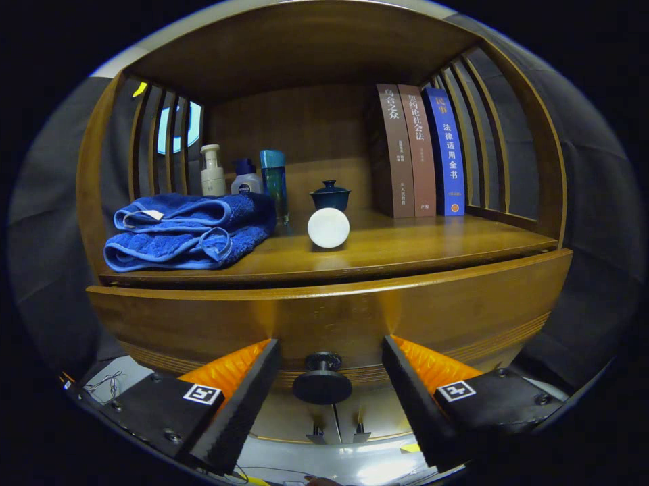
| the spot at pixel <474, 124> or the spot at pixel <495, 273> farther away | The spot at pixel <474, 124>. |
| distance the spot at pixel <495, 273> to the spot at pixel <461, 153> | 12 inches. |
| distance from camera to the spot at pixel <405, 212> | 13 inches. |
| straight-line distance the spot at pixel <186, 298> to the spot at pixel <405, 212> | 12 inches. |
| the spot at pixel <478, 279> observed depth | 5 inches. |
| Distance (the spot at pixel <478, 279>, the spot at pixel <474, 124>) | 12 inches. |
